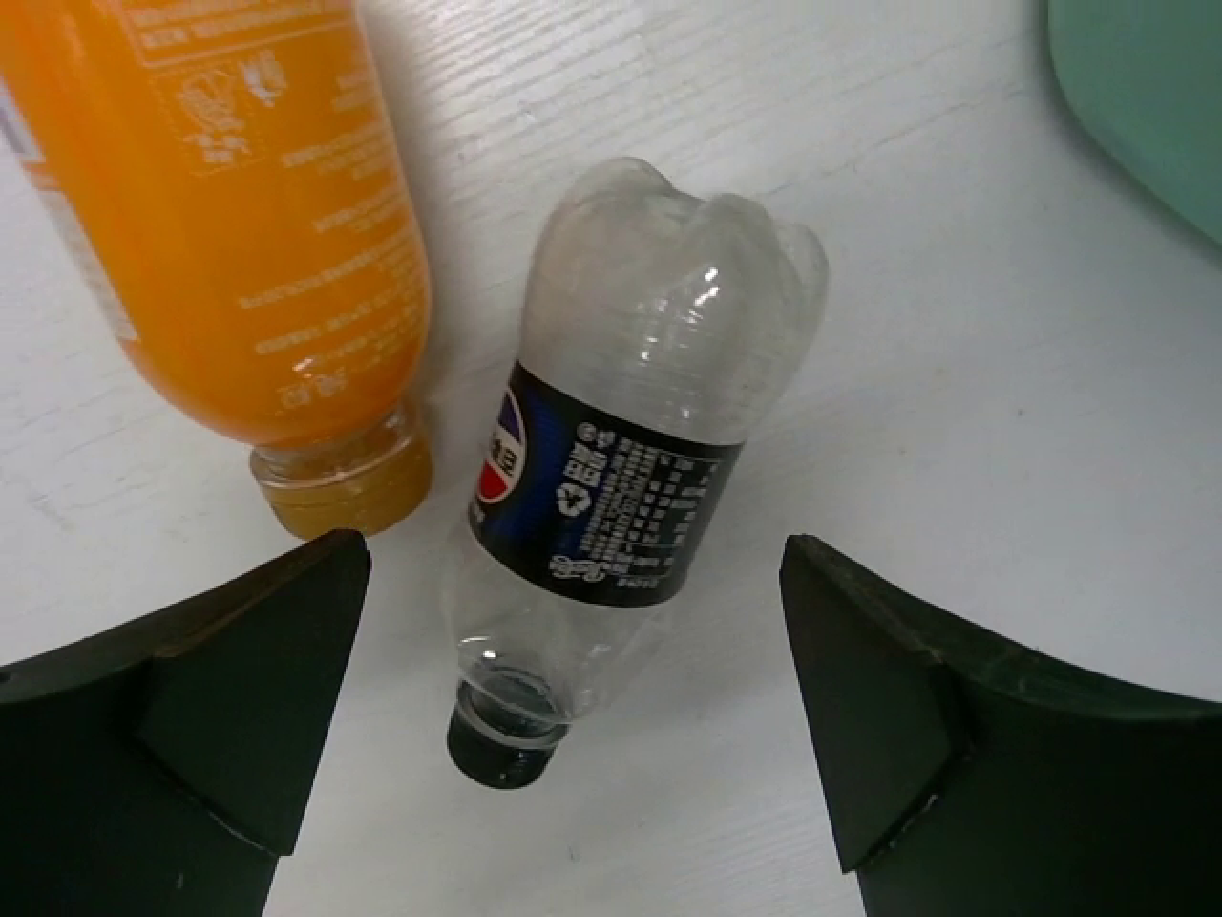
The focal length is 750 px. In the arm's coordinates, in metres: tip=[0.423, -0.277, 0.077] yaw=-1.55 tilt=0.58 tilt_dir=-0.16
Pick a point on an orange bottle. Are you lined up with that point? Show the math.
Orange bottle: at (201, 142)
Spot straight below the gripper: (567, 538)
Gap right in the image ≈ -0.056 m
Gap up in the image ≈ 0.074 m
Image right, in the arm's axes = (cos(yaw), sin(yaw)) = (cos(-1.55), sin(-1.55)) = (0.021, -1.000)
Image up, in the arm's axes = (-sin(yaw), cos(yaw)) = (1.000, 0.021)
Move = gap right * image right + gap up * image up = -0.056 * (0.021, -1.000) + 0.074 * (1.000, 0.021) = (0.073, 0.058) m
New position = tip + move = (0.423, -0.277) + (0.073, 0.058) = (0.496, -0.219) m
Distance to move = sqrt(0.073^2 + 0.058^2) = 0.093 m
Lined up (within 0.02 m)? 0.093 >= 0.02, so no
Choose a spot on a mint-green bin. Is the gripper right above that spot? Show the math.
Mint-green bin: at (1138, 62)
Spot straight below the gripper: (567, 538)
Gap right in the image ≈ 0.140 m
Gap up in the image ≈ 0.099 m
Image right, in the arm's axes = (cos(yaw), sin(yaw)) = (cos(-1.55), sin(-1.55)) = (0.021, -1.000)
Image up, in the arm's axes = (-sin(yaw), cos(yaw)) = (1.000, 0.021)
Move = gap right * image right + gap up * image up = 0.140 * (0.021, -1.000) + 0.099 * (1.000, 0.021) = (0.102, -0.138) m
New position = tip + move = (0.423, -0.277) + (0.102, -0.138) = (0.525, -0.415) m
Distance to move = sqrt(0.102^2 + (-0.138)^2) = 0.172 m
Lined up (within 0.02 m)? 0.172 >= 0.02, so no
